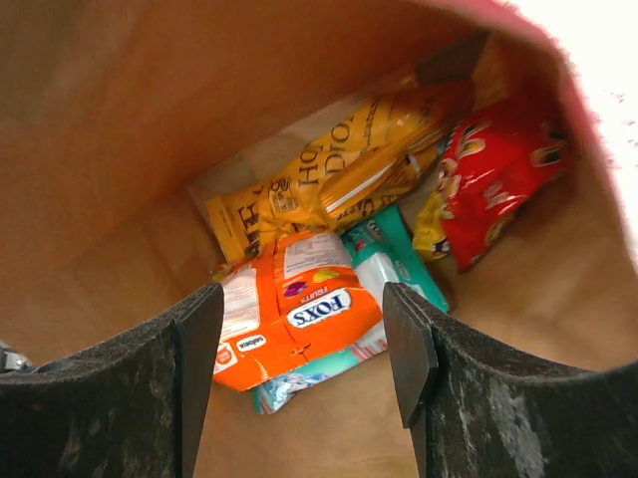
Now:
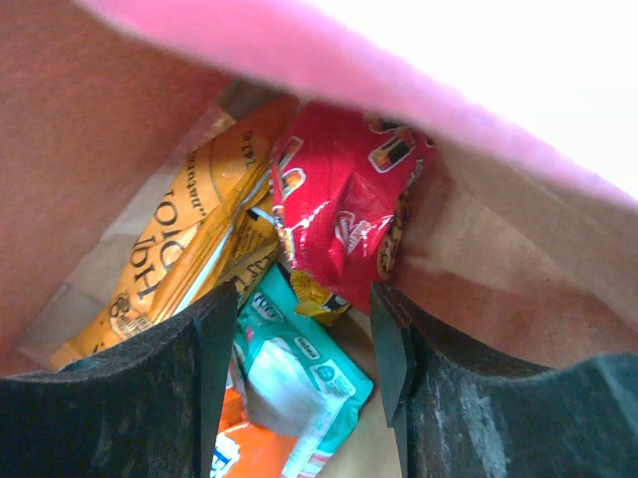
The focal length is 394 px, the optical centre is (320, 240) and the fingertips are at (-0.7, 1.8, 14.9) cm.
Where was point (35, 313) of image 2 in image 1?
[208, 166]
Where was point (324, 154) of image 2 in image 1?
[504, 138]
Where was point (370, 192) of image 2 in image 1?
[522, 175]
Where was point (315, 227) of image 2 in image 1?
[476, 183]
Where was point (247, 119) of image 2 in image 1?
[431, 87]
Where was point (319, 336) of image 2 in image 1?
[415, 265]
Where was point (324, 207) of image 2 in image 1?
[489, 172]
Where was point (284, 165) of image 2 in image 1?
[471, 134]
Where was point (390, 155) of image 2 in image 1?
[546, 157]
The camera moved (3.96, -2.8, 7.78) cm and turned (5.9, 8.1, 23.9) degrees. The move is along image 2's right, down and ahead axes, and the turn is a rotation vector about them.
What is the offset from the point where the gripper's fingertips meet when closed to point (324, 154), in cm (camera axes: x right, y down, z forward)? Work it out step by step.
In image 1: (504, 138)
Lens distortion: small
With the camera's turn undone = (504, 138) rotated by (-5.9, -8.1, -23.9) degrees = (393, 133)
Parallax in x = 393 - 324 = 69 px
Pixels from centre = 393 - 320 = 73 px
Depth = (focal length * move right - pixels from centre * move ahead) / parallax = (394 * 3.96 - 73 * 7.78) / 69 = (1560.24 - 567.94) / 69 = 992.3 / 69 = 14.4 cm
Right of the camera = (x - centre x) * depth / focal length = (324 - 320) * 14.4 / 394 = 0.1 cm
Down from the camera = (y - centre y) * depth / focal length = (154 - 240) * 14.4 / 394 = -3.1 cm
From the fingertips = (right, down, depth) - fingertips = (0.1, -3.1, 14.4) - (-0.7, 1.8, 14.9) = (0.8, -4.9, -0.5) cm
Is that point where the fingertips would close? no
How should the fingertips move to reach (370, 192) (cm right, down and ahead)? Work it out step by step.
In image 1: (522, 175)
Lens distortion: small
With the camera's turn undone = (522, 175) rotated by (-5.9, -8.1, -23.9) degrees = (423, 158)
Parallax in x = 423 - 370 = 53 px
Pixels from centre = 423 - 320 = 103 px
Depth = (focal length * move right - pixels from centre * move ahead) / parallax = (394 * 3.96 - 103 * 7.78) / 53 = (1560.24 - 801.34) / 53 = 758.9 / 53 = 14.3 cm
Right of the camera = (x - centre x) * depth / focal length = (370 - 320) * 14.3 / 394 = 1.8 cm
Down from the camera = (y - centre y) * depth / focal length = (192 - 240) * 14.3 / 394 = -1.7 cm
From the fingertips = (right, down, depth) - fingertips = (1.8, -1.7, 14.3) - (-0.7, 1.8, 14.9) = (2.5, -3.5, -0.6) cm
Is that point where the fingertips would close? no
